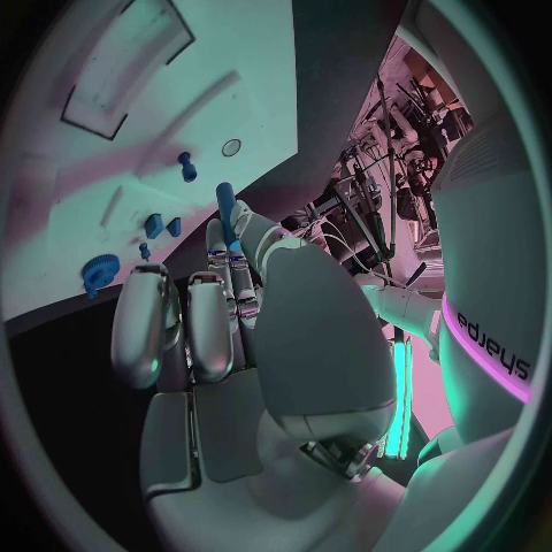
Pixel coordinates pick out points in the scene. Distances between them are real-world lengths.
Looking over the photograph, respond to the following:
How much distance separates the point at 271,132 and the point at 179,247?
25.7cm

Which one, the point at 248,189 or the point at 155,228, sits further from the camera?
the point at 248,189

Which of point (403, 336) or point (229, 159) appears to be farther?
point (403, 336)

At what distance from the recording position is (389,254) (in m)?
0.554

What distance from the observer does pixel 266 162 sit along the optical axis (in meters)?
0.208

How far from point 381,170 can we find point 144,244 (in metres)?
3.137

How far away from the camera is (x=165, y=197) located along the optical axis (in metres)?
0.142

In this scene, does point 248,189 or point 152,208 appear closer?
point 152,208

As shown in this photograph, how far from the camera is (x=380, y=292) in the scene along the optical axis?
15.59 inches

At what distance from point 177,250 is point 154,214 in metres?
0.162

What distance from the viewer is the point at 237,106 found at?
10.1 centimetres

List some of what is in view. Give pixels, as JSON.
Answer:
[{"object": "small blue cylinder", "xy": [225, 213]}]

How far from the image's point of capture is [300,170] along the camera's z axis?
0.973 feet

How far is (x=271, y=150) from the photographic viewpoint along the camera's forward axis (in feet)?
0.614

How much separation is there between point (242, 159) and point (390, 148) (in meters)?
0.633

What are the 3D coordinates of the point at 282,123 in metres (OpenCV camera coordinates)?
(0.012, -0.143, 0.149)

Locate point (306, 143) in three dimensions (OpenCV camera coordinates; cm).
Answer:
(5.6, -17.2, 21.4)

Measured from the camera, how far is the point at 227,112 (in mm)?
100
